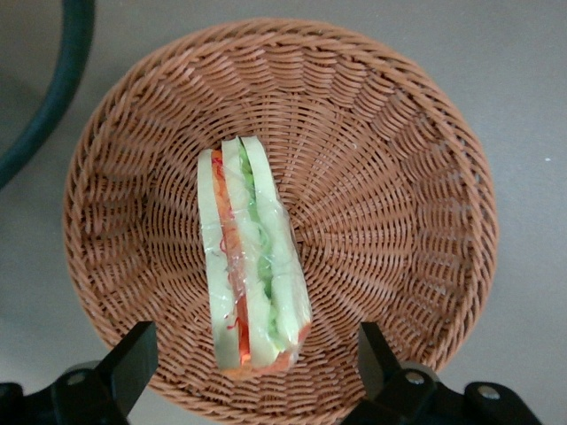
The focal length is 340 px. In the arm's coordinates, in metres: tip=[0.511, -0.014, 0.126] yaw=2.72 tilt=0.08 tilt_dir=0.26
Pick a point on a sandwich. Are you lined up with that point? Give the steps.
Sandwich: at (252, 266)
Going straight down, the gripper lands at: (262, 320)
Error right in the picture ≈ -0.006 m
Error up in the picture ≈ 0.021 m
Picture right, in the arm's axes = (cos(yaw), sin(yaw)) = (cos(2.72), sin(2.72)) = (-0.912, 0.409)
Picture up, in the arm's axes = (-sin(yaw), cos(yaw)) = (-0.409, -0.912)
Move = error right * picture right + error up * picture up = -0.006 * (-0.912, 0.409) + 0.021 * (-0.409, -0.912) = (-0.003, -0.022) m
Goal = tip + move = (0.511, -0.014) + (-0.003, -0.022) = (0.508, -0.036) m
Distance to move = sqrt((-0.003)^2 + (-0.022)^2) = 0.022 m
Lined up (within 0.02 m)? 0.022 >= 0.02, so no
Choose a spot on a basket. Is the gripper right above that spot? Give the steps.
Basket: at (381, 178)
Going straight down, the gripper lands at: (262, 320)
Error right in the picture ≈ 0.078 m
Error up in the picture ≈ 0.058 m
Picture right, in the arm's axes = (cos(yaw), sin(yaw)) = (cos(2.72), sin(2.72)) = (-0.912, 0.409)
Picture up, in the arm's axes = (-sin(yaw), cos(yaw)) = (-0.409, -0.912)
Move = error right * picture right + error up * picture up = 0.078 * (-0.912, 0.409) + 0.058 * (-0.409, -0.912) = (-0.095, -0.021) m
Goal = tip + move = (0.511, -0.014) + (-0.095, -0.021) = (0.416, -0.035) m
Distance to move = sqrt((-0.095)^2 + (-0.021)^2) = 0.097 m
Lined up (within 0.02 m)? 0.097 >= 0.02, so no
